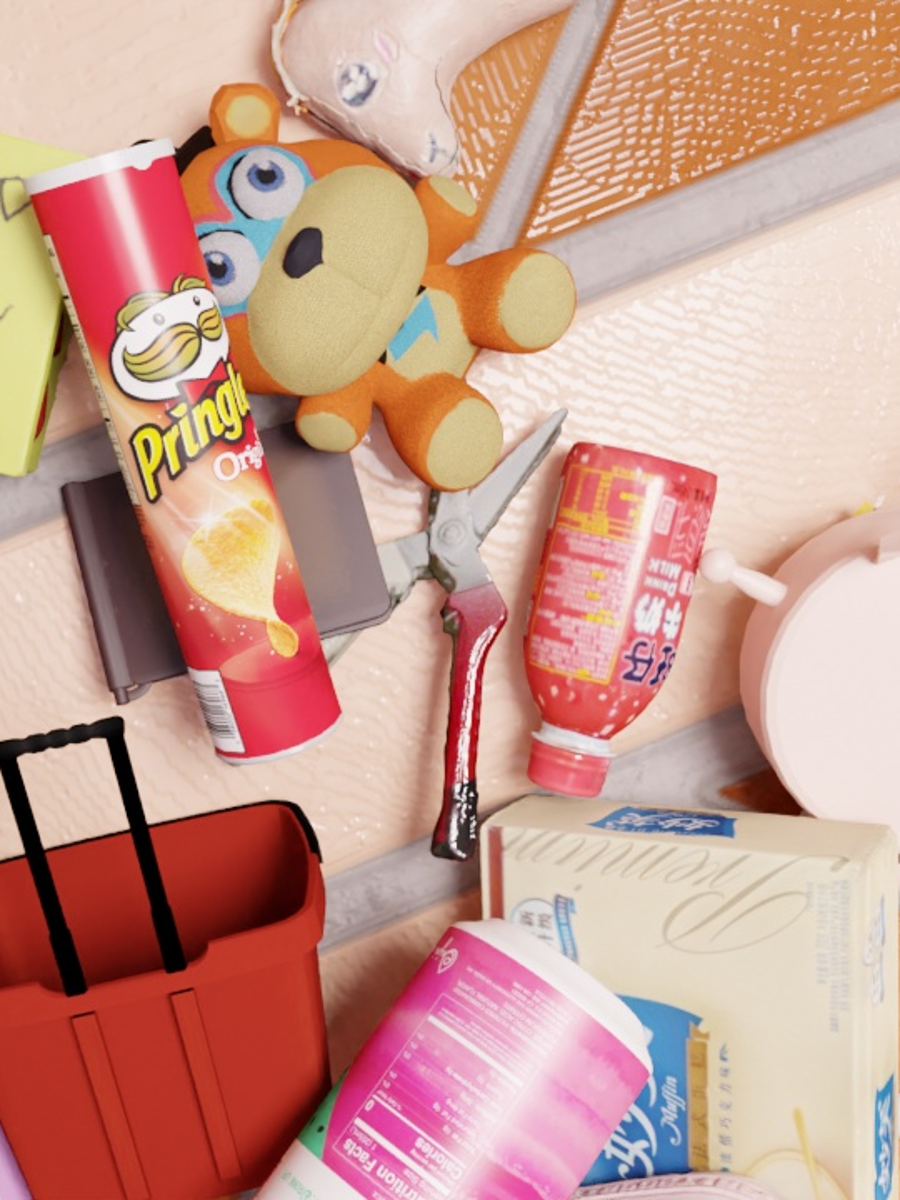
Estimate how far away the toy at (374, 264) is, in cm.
57.7
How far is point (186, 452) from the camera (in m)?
0.51
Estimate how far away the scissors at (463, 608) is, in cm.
61.4
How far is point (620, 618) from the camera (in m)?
0.58
